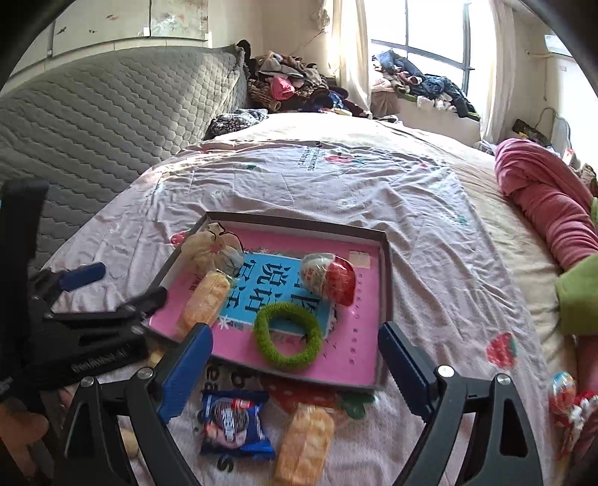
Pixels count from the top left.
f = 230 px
Between the blue biscuit packet located at (229, 415) and the green fuzzy scrunchie located at (289, 311), the distance is 0.128 meters.
The physical width of the green fuzzy scrunchie located at (289, 311) comes out to 0.065 meters.
